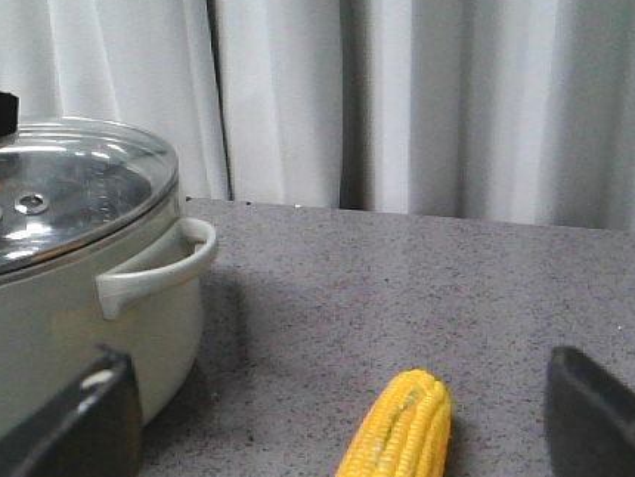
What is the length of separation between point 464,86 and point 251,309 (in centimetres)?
30.7

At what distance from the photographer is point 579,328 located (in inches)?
20.13

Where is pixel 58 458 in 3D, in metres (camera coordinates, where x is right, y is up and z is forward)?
(-0.031, -0.026, 0.090)

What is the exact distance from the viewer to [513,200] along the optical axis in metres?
0.701

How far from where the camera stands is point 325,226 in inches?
26.58

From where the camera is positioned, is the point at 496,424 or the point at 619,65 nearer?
the point at 496,424

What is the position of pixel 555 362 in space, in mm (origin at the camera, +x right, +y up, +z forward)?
(37, -19, 113)

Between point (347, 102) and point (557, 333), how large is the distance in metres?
0.319

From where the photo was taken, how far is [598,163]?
68.4cm

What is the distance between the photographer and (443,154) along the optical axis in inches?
27.96

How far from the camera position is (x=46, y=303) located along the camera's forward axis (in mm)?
342

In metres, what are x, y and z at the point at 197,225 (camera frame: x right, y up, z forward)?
(-0.067, 0.008, 0.404)

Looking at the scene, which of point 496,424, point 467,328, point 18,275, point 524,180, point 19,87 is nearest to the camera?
point 18,275

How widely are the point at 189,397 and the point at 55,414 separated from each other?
376 mm

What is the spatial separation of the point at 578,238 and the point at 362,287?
0.685ft

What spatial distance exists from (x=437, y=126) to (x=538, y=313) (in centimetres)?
23.6

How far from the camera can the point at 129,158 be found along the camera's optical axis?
0.486 meters

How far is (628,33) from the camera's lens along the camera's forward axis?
62.8cm

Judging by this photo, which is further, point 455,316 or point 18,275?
point 455,316

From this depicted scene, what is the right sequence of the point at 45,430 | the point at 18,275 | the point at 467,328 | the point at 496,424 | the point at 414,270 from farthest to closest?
the point at 414,270, the point at 467,328, the point at 496,424, the point at 18,275, the point at 45,430

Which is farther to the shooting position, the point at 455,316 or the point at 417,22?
the point at 417,22

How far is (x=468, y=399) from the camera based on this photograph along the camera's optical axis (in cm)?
44.9

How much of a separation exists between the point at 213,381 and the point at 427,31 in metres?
0.370
